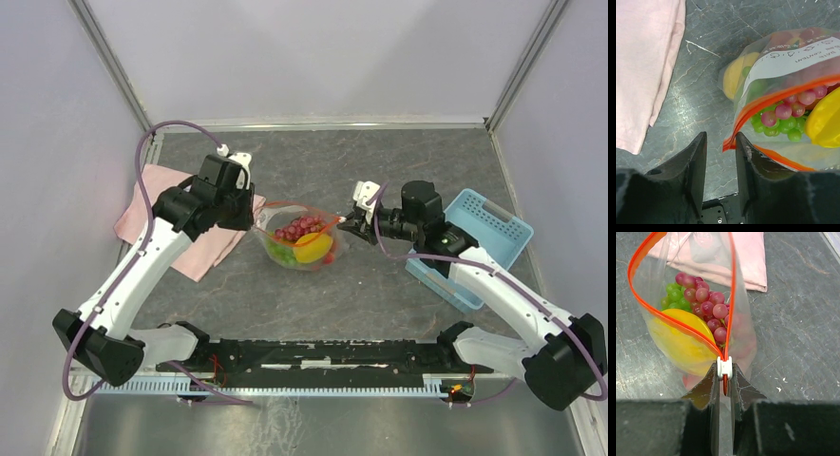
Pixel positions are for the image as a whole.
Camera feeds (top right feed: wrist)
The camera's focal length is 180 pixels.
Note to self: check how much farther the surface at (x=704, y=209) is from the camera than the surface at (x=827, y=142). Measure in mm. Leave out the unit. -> 185
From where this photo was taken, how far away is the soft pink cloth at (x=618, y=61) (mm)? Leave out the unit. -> 293
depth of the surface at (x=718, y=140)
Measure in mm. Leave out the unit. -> 370
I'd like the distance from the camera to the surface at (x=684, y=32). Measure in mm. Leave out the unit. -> 321
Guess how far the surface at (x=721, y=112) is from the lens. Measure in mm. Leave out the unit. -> 359
